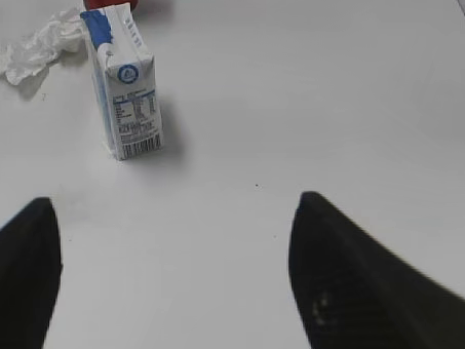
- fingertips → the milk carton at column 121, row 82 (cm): 22.1
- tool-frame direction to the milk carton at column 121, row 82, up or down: down
